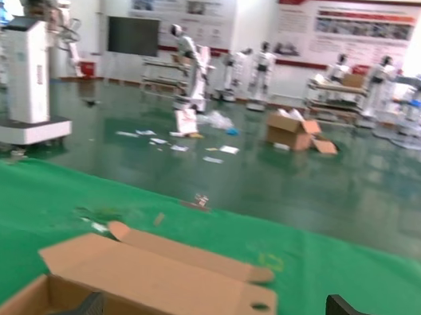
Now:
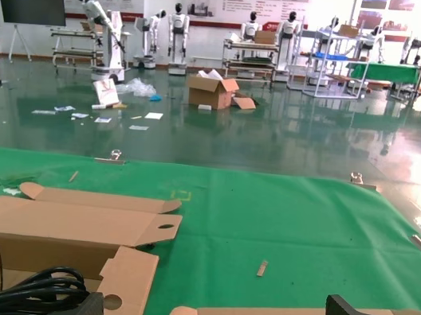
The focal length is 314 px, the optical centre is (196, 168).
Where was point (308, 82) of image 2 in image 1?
[398, 131]
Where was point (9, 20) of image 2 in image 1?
[110, 49]
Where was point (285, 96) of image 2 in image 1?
[369, 143]
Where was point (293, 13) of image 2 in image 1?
[388, 57]
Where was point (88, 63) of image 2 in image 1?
[172, 91]
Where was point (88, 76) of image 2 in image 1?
[170, 104]
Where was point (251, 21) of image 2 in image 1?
[338, 62]
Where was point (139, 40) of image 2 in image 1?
[222, 74]
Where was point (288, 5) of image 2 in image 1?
[381, 49]
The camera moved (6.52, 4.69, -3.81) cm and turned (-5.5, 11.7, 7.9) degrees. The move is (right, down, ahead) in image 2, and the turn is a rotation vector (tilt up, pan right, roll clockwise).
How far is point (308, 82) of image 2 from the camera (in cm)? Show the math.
Match in image 1: (398, 131)
Lens distortion: small
Corrected for the turn = (398, 131) rotated by (5.5, -11.7, -7.9) degrees = (312, 84)
Shift in x = 312 − 308 = 4 px, too small to triangulate
Depth ≈ 559.4 cm
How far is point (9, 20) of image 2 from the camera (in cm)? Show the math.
Match in image 1: (110, 49)
Lens distortion: small
Corrected for the turn = (110, 49) rotated by (5.5, -11.7, -7.9) degrees = (10, 20)
Shift in x = 10 − 9 = 1 px, too small to triangulate
Depth ≈ 598.5 cm
